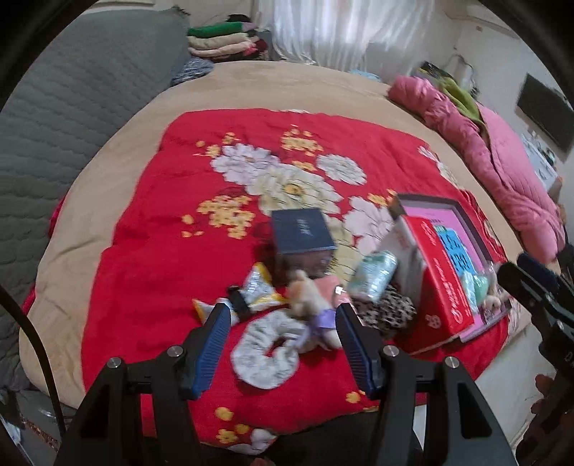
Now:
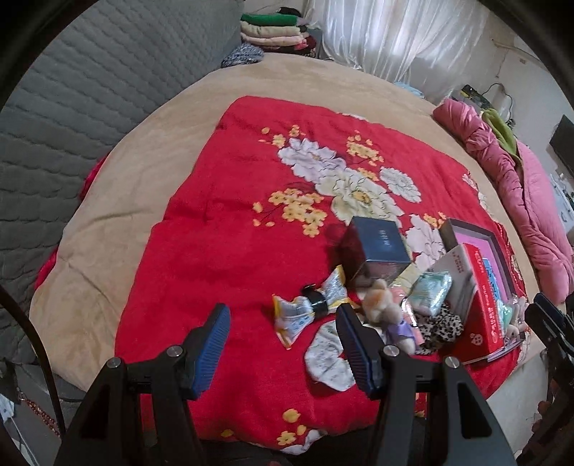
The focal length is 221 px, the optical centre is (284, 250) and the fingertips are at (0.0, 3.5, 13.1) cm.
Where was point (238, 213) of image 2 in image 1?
[171, 228]
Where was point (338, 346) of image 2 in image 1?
[262, 344]
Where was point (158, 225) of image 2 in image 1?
[107, 250]
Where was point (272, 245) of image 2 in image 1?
[200, 252]
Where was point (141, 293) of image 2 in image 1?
[96, 312]
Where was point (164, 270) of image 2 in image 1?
[112, 289]
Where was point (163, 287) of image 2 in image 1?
[111, 304]
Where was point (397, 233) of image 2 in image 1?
[323, 219]
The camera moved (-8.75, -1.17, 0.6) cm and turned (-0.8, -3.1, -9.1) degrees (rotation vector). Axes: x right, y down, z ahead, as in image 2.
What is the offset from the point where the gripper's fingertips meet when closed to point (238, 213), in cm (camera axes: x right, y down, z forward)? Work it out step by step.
Same point in image 1: (171, 228)
Lens distortion: too large to triangulate
Depth ~ 32.0 cm
Right of the camera ~ -6.9 cm
Down from the camera ~ -5.4 cm
Offset = (right, down, depth) - fingertips = (-6.9, -5.4, 32.0) - (0.0, 3.5, 13.1) = (-6.9, -8.9, 18.9) cm
Between the fingers? no
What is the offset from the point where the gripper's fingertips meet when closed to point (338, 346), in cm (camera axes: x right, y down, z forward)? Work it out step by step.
Same point in image 1: (262, 344)
Lens distortion: too large to triangulate
Depth ~ 22.5 cm
Right of the camera ~ 5.9 cm
Down from the camera ~ 10.8 cm
Offset = (right, down, depth) - fingertips = (5.9, 10.8, 22.5) - (0.0, 3.5, 13.1) = (5.9, 7.3, 9.4) cm
Between the fingers? no
